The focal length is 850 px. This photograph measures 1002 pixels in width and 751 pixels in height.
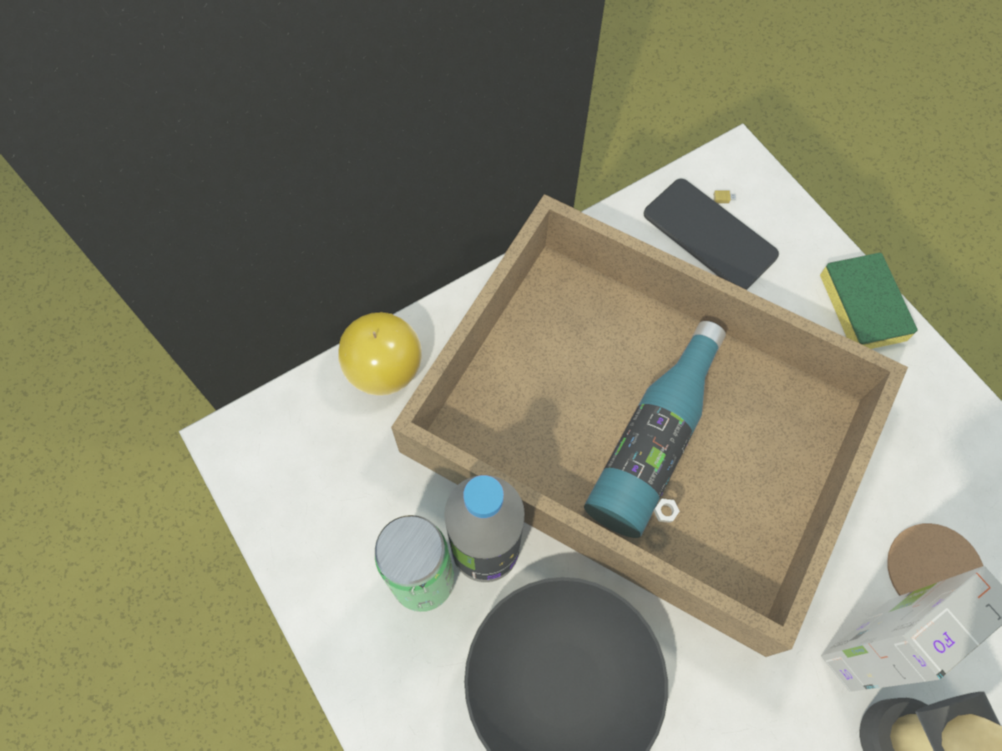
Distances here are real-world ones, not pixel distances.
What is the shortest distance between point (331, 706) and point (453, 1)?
79.2 centimetres

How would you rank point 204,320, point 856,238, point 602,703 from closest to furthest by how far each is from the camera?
point 602,703 → point 204,320 → point 856,238

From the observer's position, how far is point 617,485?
784 millimetres

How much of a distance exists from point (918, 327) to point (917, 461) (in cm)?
15.5

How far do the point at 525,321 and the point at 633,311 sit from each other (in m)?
0.118

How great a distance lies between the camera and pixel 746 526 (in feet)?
2.719

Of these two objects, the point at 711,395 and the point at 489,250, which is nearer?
the point at 711,395

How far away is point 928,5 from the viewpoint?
7.400ft

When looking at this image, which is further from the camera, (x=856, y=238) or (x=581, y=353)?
(x=856, y=238)

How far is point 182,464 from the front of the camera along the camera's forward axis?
173.6 centimetres

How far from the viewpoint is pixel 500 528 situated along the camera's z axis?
670 mm

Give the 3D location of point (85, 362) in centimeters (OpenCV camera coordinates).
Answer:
(-89.3, -2.8, 182.4)

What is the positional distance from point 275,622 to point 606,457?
39.63 inches

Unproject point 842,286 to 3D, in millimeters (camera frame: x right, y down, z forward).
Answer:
(367, -95, 910)

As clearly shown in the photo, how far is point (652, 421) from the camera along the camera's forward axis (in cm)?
80.9

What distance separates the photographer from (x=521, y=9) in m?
1.092

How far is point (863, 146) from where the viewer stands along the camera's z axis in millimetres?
2070
